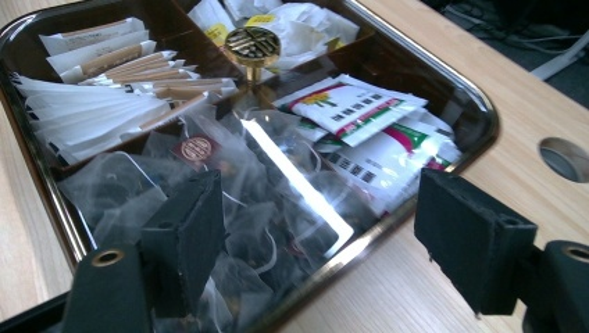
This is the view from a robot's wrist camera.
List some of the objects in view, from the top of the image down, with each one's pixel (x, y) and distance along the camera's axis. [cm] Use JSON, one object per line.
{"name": "clear tea bag packet", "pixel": [210, 15], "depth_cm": 25.2}
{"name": "clear tea bag packet", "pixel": [64, 42], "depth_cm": 20.9}
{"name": "brown plastic tray", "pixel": [381, 56], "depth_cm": 25.8}
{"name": "clear tea bag packet", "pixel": [63, 63], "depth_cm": 20.6}
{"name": "clear tea bag packet", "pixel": [353, 110], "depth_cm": 19.8}
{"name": "clear tea bag packet", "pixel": [281, 128], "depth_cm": 17.9}
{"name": "clear tea bag packet", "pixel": [206, 143], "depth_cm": 16.5}
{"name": "clear tea bag packet", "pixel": [388, 165], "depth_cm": 18.6}
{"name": "clear tea bag packet", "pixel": [166, 171], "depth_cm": 16.1}
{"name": "clear tea bag packet", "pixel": [107, 182], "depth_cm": 15.1}
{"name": "clear tea bag packet", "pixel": [124, 224], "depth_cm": 14.0}
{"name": "clear tea bag packet", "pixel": [316, 236], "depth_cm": 15.3}
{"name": "clear tea bag packet", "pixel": [250, 239], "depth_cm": 14.7}
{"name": "clear tea bag packet", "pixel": [246, 296], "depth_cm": 12.6}

